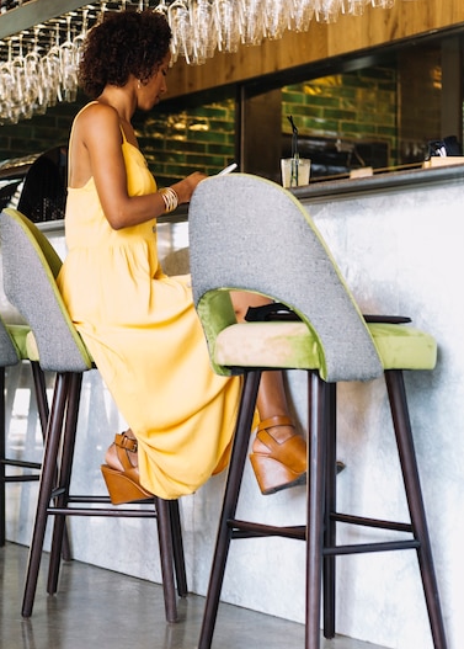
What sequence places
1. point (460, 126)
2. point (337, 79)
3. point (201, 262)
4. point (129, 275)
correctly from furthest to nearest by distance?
point (337, 79) → point (460, 126) → point (129, 275) → point (201, 262)

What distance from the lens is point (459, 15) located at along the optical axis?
17.4ft

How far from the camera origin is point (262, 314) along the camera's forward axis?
8.52ft

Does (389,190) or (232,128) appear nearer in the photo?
(389,190)

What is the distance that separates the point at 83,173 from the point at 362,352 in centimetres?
109

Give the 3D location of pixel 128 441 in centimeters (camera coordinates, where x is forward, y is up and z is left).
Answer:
(310, -31, 28)

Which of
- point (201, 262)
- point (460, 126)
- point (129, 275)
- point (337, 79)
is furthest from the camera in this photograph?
point (337, 79)

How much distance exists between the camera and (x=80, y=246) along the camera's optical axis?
10.1 ft

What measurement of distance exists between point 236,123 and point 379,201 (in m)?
4.17

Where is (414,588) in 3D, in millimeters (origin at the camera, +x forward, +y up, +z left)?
(2615, -597, -413)

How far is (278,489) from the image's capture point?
9.04ft

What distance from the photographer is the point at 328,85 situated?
274 inches

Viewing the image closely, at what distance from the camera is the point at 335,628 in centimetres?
279

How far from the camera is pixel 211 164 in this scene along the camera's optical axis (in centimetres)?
721

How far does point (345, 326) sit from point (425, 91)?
432 centimetres

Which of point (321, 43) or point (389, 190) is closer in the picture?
point (389, 190)

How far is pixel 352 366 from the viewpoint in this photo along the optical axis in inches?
89.6

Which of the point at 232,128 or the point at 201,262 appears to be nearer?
the point at 201,262

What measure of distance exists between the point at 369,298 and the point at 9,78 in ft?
8.52

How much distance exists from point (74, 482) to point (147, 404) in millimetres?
1005

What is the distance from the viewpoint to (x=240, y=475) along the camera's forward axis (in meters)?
2.53

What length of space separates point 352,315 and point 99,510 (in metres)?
0.95

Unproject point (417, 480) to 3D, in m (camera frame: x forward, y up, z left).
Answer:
(2.43, -0.33, -0.39)
